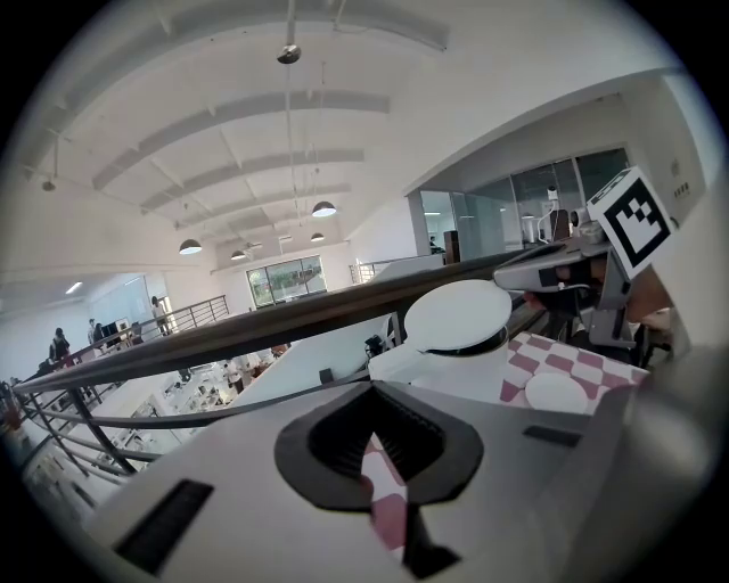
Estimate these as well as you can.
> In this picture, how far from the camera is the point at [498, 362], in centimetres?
15.8
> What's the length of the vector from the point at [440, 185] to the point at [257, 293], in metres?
5.955
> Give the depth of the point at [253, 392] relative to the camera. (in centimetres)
174.8
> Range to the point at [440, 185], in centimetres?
301.2
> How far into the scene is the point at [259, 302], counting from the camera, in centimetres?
518.5
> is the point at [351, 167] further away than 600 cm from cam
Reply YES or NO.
NO
